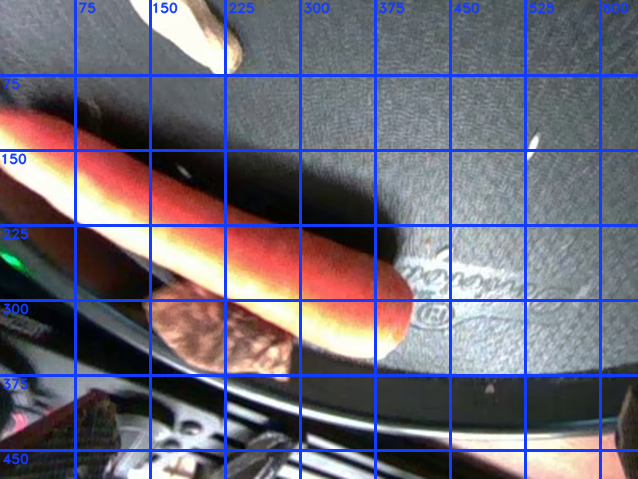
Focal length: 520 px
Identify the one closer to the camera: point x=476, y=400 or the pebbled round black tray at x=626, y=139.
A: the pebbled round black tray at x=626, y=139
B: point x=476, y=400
A
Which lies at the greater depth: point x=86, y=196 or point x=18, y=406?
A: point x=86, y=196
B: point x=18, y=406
B
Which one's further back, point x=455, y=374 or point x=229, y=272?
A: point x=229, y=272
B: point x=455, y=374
B
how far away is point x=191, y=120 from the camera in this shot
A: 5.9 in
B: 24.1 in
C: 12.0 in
A
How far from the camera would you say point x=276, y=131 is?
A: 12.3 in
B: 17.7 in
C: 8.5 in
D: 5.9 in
D
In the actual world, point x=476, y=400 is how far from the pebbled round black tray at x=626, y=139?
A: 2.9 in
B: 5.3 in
B
